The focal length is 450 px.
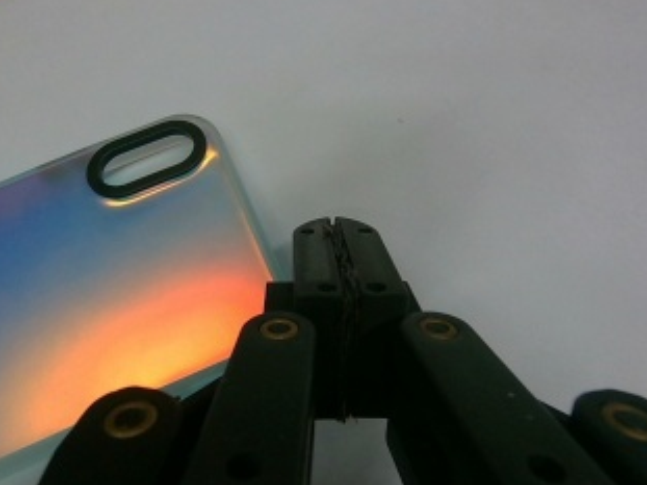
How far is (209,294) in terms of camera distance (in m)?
0.10

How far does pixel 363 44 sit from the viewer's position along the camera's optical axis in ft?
0.46

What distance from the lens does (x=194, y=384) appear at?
0.293 ft

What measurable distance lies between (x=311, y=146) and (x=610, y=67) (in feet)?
0.29

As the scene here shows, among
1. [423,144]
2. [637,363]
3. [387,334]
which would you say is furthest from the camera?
[423,144]

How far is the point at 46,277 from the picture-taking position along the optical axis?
0.10m

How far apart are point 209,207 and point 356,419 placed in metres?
0.06

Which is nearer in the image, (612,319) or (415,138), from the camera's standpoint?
(612,319)

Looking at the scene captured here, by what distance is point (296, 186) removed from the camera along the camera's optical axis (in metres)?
0.12

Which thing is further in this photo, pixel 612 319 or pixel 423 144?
pixel 423 144

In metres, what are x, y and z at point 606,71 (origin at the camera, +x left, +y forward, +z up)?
(-0.079, 0.132, 0.048)

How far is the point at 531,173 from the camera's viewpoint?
4.71 inches

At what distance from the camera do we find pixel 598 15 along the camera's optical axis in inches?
5.55

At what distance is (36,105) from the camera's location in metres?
0.14

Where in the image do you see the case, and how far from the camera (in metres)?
(57, 315), 0.094 metres

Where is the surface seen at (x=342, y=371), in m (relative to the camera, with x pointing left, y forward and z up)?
(-0.003, 0.074, -0.021)

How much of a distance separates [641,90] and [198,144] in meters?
0.12

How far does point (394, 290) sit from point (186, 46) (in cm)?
11.6
